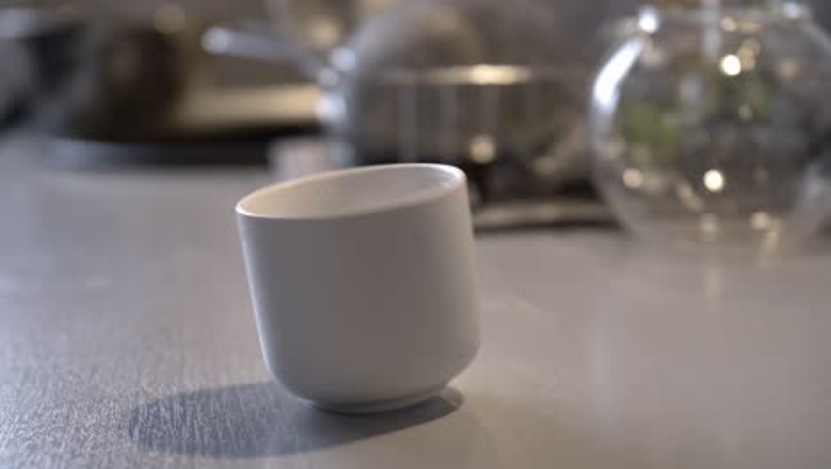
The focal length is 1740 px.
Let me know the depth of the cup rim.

It's 59.5 cm away.

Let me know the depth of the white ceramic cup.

It's 60.1 cm away.

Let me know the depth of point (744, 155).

It's 84.9 cm away.

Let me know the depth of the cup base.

It's 63.1 cm away.

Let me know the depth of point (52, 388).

It's 69.3 cm away.

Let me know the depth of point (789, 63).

It's 84.3 cm away.

